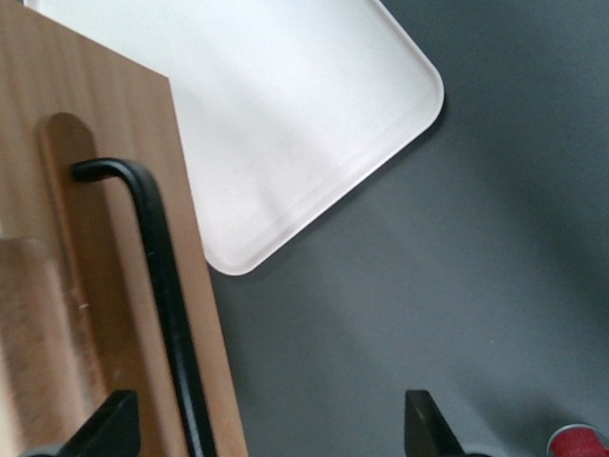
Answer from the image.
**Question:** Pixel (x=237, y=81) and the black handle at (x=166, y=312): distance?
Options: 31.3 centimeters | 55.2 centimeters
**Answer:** 31.3 centimeters

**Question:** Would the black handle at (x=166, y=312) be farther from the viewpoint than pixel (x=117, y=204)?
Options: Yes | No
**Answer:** No

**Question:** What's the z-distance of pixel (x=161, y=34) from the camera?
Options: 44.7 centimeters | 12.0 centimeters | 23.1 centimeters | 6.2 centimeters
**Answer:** 44.7 centimeters

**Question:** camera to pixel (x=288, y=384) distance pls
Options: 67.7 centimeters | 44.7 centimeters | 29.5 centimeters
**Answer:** 44.7 centimeters

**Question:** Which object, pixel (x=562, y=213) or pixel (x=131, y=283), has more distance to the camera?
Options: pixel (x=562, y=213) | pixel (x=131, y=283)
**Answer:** pixel (x=562, y=213)

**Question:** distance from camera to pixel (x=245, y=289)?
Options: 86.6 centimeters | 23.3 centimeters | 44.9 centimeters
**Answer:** 44.9 centimeters

